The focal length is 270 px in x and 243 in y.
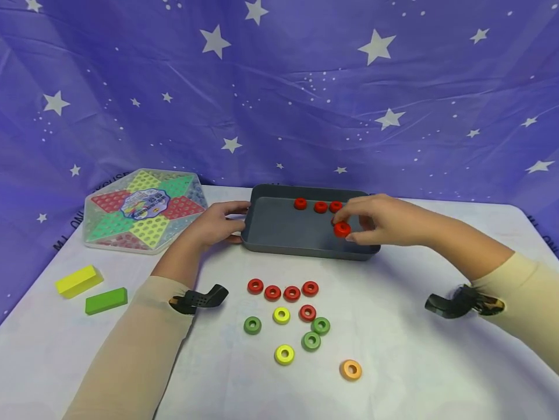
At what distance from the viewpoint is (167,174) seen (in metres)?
0.67

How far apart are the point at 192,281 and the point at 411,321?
36.8 centimetres

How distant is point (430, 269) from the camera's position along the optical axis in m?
0.52

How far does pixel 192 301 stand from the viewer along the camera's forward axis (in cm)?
39.3

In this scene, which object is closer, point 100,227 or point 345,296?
point 345,296

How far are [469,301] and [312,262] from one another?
0.833 feet

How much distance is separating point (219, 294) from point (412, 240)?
291 mm

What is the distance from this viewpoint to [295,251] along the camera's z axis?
1.757 ft

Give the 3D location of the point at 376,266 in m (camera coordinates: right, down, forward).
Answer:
(0.190, 0.124, 0.526)

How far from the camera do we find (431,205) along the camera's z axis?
646 millimetres

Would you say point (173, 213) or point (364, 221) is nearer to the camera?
point (364, 221)

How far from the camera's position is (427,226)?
1.137 ft

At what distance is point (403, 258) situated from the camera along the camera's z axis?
21.33 inches

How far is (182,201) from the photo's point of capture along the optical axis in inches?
23.95

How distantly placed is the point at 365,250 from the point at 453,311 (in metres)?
0.20

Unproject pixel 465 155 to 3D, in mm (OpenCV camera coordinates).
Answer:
(358, -117, 519)

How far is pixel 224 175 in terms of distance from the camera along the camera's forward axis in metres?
0.64

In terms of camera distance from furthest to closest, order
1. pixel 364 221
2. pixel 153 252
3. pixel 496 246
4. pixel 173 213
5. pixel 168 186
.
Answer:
pixel 168 186 > pixel 173 213 > pixel 153 252 > pixel 364 221 > pixel 496 246

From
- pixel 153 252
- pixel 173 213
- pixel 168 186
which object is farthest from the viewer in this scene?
pixel 168 186

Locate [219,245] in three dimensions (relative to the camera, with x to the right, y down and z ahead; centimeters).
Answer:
(-12.2, 8.1, 54.1)

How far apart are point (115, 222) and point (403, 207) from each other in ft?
1.82

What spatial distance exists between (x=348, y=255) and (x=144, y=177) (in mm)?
530
